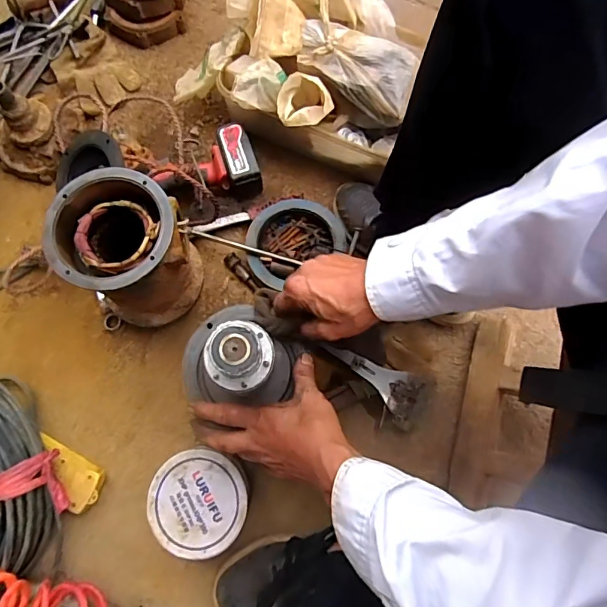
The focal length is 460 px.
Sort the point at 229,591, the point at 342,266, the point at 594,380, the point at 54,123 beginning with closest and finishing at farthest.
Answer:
the point at 594,380 < the point at 342,266 < the point at 229,591 < the point at 54,123

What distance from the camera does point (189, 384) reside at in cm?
49.4

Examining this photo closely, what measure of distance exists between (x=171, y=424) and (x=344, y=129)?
1.665ft

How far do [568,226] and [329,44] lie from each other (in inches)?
18.67

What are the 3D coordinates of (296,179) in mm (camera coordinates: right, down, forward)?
(-12, -205, 751)

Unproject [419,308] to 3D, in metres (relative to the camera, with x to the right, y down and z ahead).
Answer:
(0.097, 0.003, 0.403)

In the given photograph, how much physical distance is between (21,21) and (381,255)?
82.8cm

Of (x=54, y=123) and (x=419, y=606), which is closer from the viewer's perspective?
(x=419, y=606)

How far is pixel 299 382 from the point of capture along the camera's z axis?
48.6 cm

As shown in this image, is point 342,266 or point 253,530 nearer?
point 342,266

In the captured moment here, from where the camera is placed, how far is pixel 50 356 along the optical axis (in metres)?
0.669

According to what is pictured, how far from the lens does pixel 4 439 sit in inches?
22.19

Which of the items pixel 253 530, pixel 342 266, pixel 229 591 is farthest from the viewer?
pixel 253 530

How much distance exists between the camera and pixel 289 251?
70.8 cm

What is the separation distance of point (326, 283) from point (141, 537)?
0.446 meters

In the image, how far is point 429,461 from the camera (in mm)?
688

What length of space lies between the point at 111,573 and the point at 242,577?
0.574 feet

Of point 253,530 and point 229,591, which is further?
point 253,530

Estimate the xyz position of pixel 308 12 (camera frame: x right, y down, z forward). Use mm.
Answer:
(8, -453, 693)

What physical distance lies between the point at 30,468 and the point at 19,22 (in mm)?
770

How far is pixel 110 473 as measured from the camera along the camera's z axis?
63.5cm

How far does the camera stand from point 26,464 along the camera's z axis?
55.9 centimetres

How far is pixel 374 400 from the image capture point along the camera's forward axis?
65.7 centimetres
